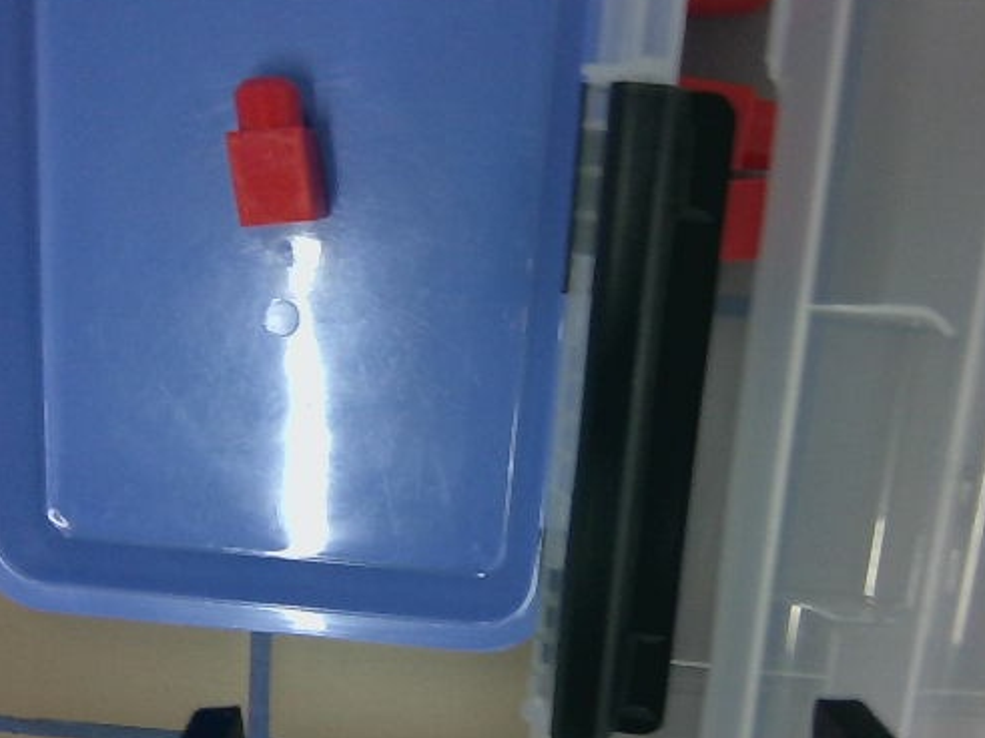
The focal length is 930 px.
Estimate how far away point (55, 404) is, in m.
0.423
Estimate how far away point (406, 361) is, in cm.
41.6
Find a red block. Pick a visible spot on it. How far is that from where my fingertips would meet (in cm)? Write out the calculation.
Where the fingertips would meet: at (522, 724), depth ≈ 16.0 cm
Red block: at (273, 155), depth ≈ 36.9 cm
Forward = object depth - fingertip depth = 36.9 - 16.0 = 20.9 cm
Right of the fingertips ≈ -8.2 cm
Down from the fingertips ≈ -15.1 cm
Total distance = sqrt(forward^2 + right^2 + down^2) = sqrt(20.9^2 + (-8.2)^2 + (-15.1)^2) = 27.1 cm
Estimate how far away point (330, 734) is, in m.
0.459
